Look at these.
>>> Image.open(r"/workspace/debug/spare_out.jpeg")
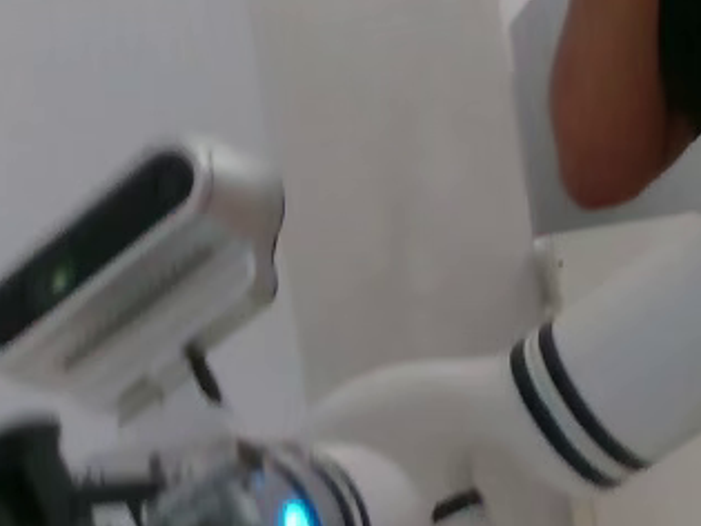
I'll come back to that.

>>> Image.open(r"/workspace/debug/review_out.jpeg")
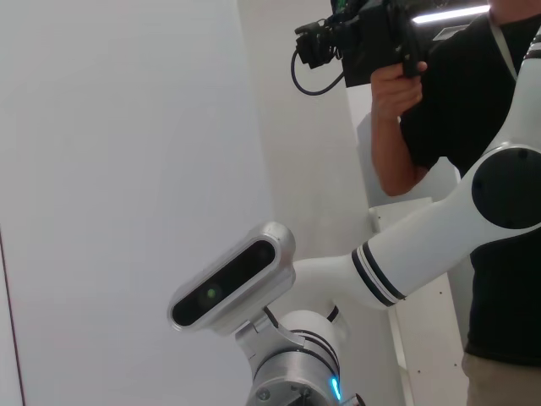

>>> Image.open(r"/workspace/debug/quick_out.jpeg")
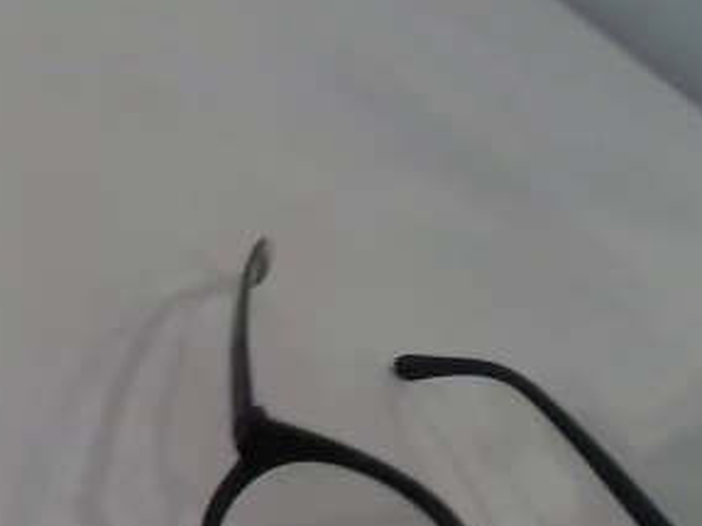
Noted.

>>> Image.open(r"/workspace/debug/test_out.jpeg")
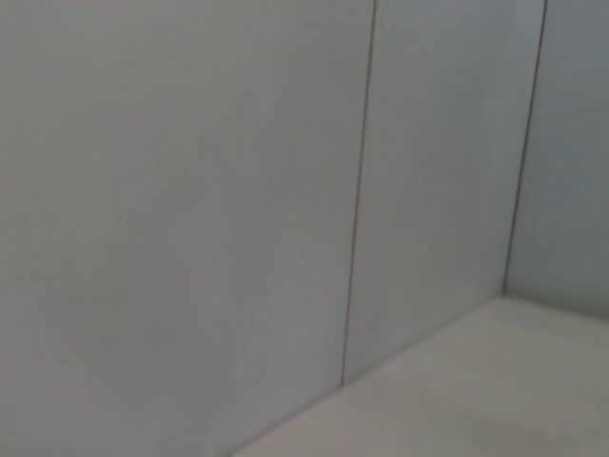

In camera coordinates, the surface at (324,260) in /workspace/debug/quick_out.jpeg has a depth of 0.52 m.
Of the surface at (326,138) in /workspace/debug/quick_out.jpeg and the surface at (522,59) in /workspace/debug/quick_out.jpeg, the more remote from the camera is the surface at (522,59) in /workspace/debug/quick_out.jpeg.
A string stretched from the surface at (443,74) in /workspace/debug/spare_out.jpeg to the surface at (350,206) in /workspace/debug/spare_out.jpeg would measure 0.26 m.
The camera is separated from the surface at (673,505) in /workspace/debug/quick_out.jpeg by 0.52 m.
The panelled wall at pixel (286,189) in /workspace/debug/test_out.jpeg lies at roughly 0.39 m from the camera.
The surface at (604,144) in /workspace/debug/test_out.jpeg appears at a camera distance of 0.71 m.
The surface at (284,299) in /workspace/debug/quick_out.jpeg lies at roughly 0.48 m from the camera.
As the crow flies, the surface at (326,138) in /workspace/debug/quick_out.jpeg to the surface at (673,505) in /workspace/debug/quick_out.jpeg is 0.19 m.
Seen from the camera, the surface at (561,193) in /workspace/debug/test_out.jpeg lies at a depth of 0.75 m.
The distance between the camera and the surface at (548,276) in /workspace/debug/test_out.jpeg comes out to 0.77 m.
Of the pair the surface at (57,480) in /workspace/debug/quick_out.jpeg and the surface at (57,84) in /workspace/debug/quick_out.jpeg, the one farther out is the surface at (57,84) in /workspace/debug/quick_out.jpeg.
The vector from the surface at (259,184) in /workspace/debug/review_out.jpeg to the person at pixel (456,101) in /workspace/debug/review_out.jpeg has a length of 0.34 m.
